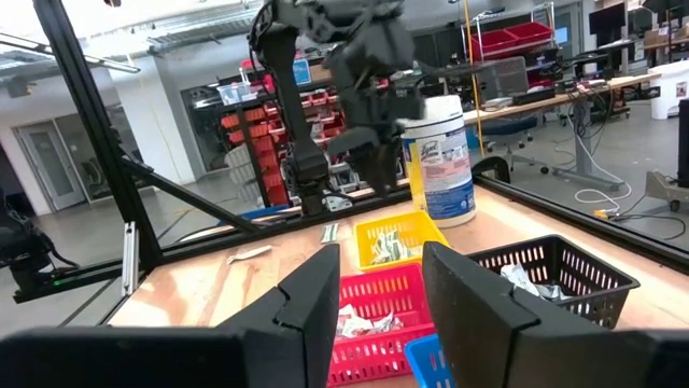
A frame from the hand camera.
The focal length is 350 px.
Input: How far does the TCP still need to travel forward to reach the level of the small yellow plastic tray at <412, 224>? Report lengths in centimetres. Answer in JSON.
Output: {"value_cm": 38.7}
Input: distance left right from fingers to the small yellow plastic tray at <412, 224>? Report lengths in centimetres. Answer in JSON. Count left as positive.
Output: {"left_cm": -9.0}
